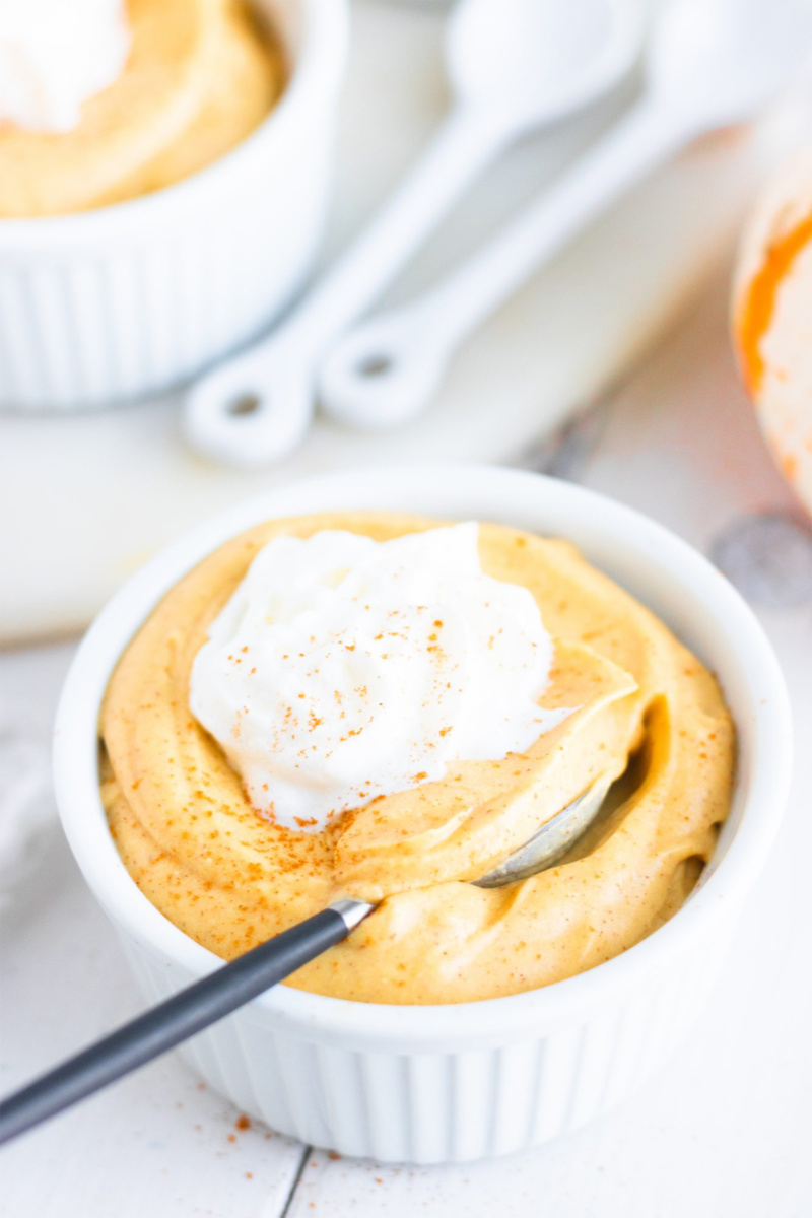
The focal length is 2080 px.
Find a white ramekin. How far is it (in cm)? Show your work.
Pixel: (493, 1039)
Edges: (317, 1143), (639, 516)
Size in the image = √((639 - 317)² + (1143 - 516)²) = 705 px
True size ≈ 8.7 cm
Distance = focal length · true size / size in the image = 2080 · 8.7 / 705 = 25.7 cm
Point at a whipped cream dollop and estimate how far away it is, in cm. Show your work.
Pixel: (367, 669)
Edges: (193, 713), (543, 628)
Size in the image = √((543 - 193)² + (713 - 628)²) = 360 px
True size ≈ 4.6 cm
Distance = focal length · true size / size in the image = 2080 · 4.6 / 360 = 26.6 cm
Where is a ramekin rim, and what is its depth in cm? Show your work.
Pixel: (419, 1018)
Edges: (54, 762), (785, 793)
Size in the image = √((785 - 54)² + (793 - 762)²) = 732 px
True size ≈ 8.9 cm
Distance = focal length · true size / size in the image = 2080 · 8.9 / 732 = 25.3 cm
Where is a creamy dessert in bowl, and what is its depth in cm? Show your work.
Pixel: (414, 847)
Edges: (55, 761), (767, 840)
Size in the image = √((767 - 55)² + (840 - 761)²) = 716 px
True size ≈ 9.0 cm
Distance = focal length · true size / size in the image = 2080 · 9.0 / 716 = 26.1 cm
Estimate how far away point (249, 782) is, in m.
0.267
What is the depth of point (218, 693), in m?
0.268
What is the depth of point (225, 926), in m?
0.249
